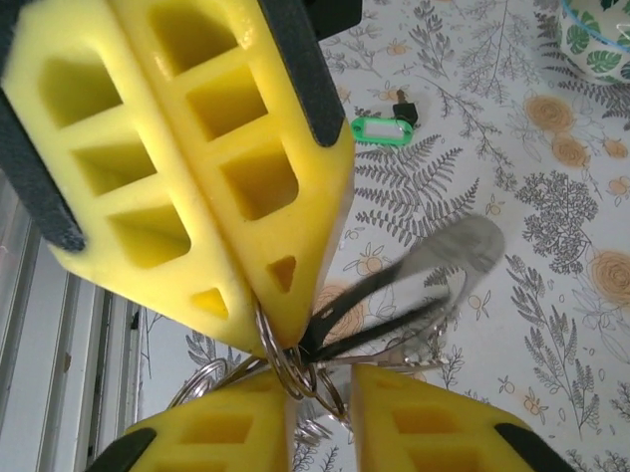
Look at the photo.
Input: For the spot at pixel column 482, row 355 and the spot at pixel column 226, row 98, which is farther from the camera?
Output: spot at pixel column 482, row 355
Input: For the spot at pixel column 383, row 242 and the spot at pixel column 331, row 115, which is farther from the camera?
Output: spot at pixel column 383, row 242
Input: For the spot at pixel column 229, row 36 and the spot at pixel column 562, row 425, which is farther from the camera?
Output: spot at pixel column 562, row 425
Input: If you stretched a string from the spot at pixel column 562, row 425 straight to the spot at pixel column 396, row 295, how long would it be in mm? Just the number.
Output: 115
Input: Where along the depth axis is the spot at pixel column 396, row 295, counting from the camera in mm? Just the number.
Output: 244
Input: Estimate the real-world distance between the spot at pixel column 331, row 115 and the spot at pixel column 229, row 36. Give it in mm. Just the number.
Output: 20
